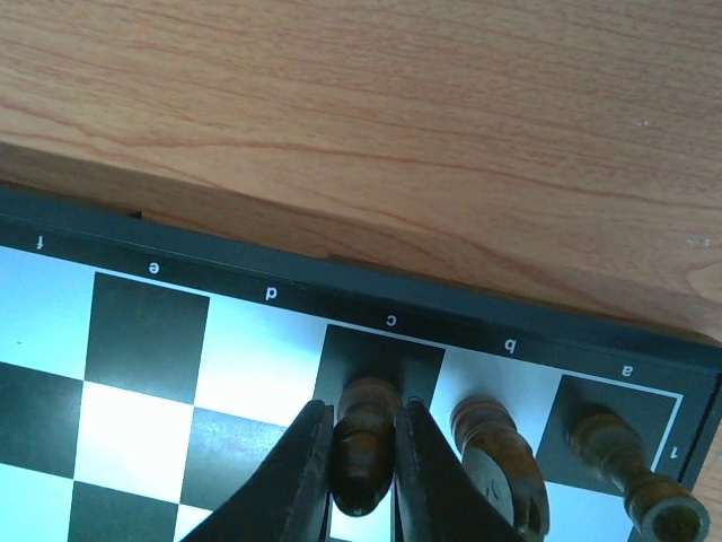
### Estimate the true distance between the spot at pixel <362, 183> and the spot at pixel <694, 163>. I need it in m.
About 0.09 m.

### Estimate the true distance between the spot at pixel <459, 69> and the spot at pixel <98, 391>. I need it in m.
About 0.13 m.

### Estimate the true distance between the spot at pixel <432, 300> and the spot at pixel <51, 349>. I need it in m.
About 0.10 m.

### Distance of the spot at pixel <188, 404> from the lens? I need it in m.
About 0.12 m.

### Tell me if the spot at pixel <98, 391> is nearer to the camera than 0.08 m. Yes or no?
No.

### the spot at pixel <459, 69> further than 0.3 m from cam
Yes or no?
No.

